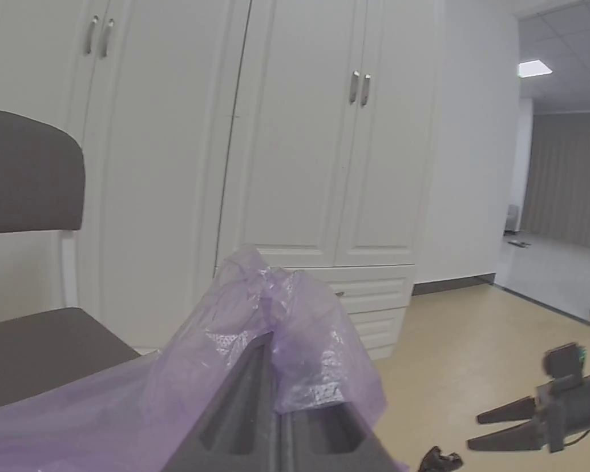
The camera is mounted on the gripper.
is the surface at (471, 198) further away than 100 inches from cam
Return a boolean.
false
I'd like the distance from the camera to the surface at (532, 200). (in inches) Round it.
206
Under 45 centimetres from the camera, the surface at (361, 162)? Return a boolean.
false
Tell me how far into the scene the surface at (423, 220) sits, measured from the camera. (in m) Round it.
1.13
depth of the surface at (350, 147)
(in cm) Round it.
92
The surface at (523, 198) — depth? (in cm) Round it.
507
